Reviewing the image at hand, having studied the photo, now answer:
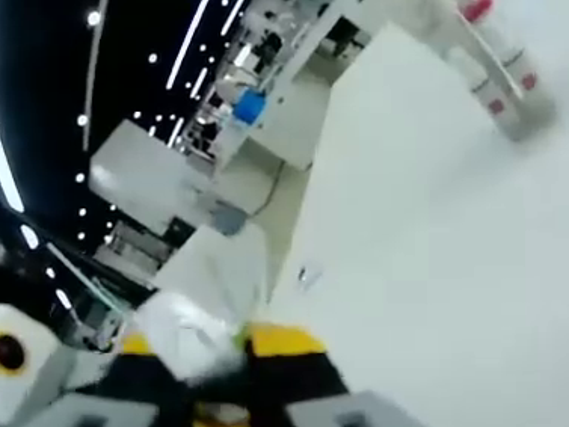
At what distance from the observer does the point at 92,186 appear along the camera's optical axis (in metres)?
4.474

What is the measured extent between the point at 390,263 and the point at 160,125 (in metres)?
5.746

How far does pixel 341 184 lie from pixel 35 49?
3.037 m

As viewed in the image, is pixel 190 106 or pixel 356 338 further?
pixel 190 106

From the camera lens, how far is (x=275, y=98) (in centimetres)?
274.9

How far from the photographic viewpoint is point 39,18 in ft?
5.648

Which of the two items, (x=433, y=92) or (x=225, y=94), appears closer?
(x=433, y=92)

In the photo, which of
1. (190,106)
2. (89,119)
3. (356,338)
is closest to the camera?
(356,338)

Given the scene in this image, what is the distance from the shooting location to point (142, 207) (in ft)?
14.933

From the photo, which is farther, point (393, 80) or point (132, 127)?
point (132, 127)

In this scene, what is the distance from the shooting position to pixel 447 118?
0.395 m

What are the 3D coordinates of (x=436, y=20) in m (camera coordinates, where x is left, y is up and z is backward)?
(-0.152, 0.169, -0.228)

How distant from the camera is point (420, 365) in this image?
9.76 inches

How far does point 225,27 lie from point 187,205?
361.7 cm

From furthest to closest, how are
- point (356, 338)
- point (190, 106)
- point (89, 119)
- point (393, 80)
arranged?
point (190, 106), point (89, 119), point (393, 80), point (356, 338)

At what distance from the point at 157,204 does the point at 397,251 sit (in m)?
4.505

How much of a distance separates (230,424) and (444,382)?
0.660ft

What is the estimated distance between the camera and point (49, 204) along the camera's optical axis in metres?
3.735

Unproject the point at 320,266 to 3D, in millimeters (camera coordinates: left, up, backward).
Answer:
(-62, -88, -522)

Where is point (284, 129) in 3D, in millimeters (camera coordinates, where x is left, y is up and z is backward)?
(-12, 784, -2885)

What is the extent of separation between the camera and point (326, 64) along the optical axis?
293.6 centimetres

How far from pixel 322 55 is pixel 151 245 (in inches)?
160.87

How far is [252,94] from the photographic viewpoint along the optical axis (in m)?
3.003
